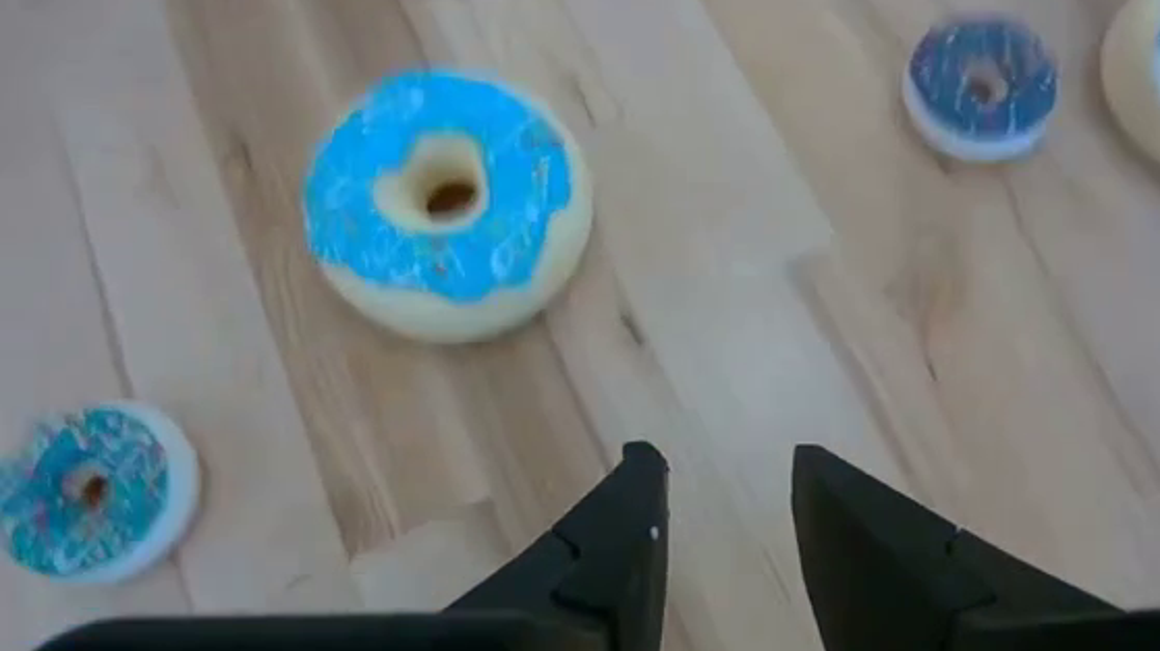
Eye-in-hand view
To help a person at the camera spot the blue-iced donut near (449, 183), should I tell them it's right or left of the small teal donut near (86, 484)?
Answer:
right
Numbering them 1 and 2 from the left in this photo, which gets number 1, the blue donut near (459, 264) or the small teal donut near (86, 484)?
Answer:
the small teal donut
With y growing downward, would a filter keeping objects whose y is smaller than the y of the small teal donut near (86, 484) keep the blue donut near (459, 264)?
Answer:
yes
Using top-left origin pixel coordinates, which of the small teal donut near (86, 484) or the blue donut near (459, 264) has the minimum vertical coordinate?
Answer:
the blue donut
